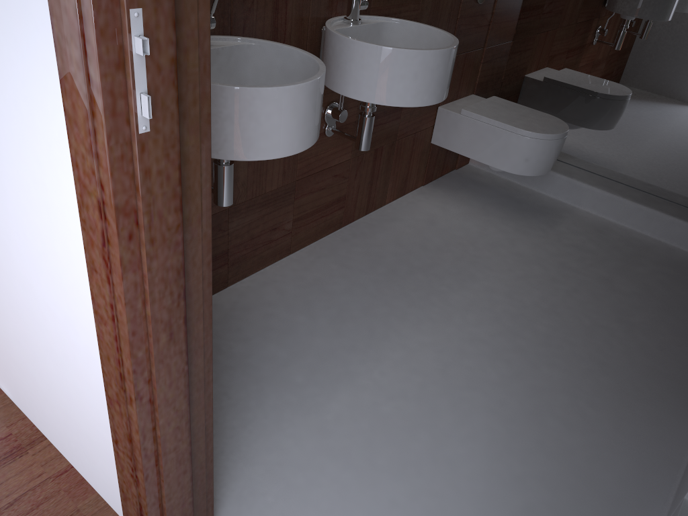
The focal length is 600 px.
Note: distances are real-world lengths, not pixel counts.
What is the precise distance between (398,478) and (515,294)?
1.00 metres

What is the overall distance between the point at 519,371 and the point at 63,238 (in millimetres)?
1433

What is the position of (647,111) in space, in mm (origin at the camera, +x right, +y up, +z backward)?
(1400, 678, -2751)

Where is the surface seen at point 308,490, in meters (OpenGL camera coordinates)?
(-0.09, -0.57, -1.45)

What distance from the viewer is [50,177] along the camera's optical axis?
917 mm

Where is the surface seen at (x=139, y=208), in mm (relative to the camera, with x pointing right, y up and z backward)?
(-255, 62, -743)

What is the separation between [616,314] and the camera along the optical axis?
87.6 inches

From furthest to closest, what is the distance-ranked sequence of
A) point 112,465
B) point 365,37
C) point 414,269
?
point 414,269 → point 365,37 → point 112,465

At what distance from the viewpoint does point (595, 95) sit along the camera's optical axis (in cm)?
287

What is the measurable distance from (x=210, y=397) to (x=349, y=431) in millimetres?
623

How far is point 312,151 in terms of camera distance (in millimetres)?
2131

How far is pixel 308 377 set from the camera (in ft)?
5.80

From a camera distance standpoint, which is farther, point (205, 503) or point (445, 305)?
point (445, 305)

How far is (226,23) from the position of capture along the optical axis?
5.22 feet

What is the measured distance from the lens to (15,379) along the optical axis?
1.47m

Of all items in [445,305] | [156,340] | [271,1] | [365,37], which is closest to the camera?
[156,340]

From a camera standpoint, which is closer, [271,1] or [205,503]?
[205,503]

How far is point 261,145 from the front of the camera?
4.33 feet

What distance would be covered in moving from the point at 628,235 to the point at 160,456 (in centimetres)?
245

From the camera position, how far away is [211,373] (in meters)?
1.07

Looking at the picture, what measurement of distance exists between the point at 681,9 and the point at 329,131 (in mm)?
1645

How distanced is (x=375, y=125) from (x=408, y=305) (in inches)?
29.5

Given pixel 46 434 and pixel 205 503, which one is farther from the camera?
pixel 46 434
